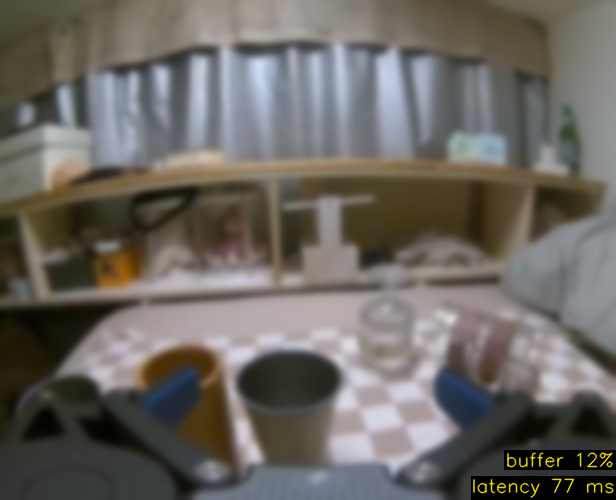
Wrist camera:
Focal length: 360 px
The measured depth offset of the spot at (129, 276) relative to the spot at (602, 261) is 33.3 cm.
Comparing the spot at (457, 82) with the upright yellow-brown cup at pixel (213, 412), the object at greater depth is the spot at (457, 82).
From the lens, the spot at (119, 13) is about 86.9 cm away.
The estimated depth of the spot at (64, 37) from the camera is 86.1 cm.
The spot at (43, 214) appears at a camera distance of 81.9 cm.
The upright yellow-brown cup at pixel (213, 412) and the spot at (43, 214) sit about 93.7 cm from each other.
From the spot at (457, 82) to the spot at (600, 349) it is 96.7 cm.
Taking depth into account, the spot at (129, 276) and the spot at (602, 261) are 113.1 cm apart.
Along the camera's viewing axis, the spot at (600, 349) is 47.9 cm out.
